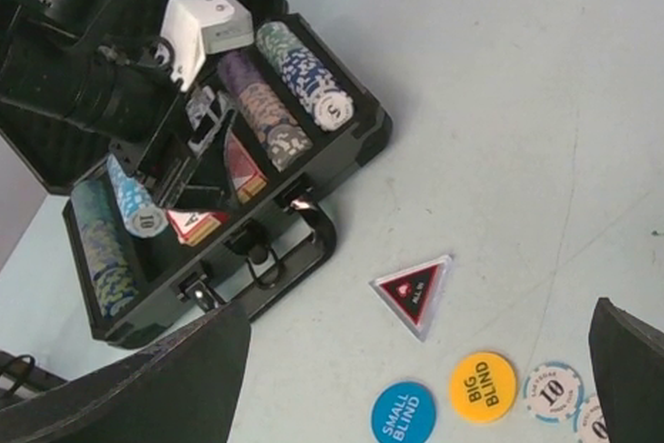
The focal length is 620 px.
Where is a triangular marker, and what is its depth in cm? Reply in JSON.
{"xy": [411, 288], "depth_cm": 49.8}
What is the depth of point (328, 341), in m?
0.51
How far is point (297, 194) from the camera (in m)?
0.54
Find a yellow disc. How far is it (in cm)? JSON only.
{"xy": [482, 388], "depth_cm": 43.4}
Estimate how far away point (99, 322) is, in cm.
55.2
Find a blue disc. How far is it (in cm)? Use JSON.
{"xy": [402, 413], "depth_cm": 45.0}
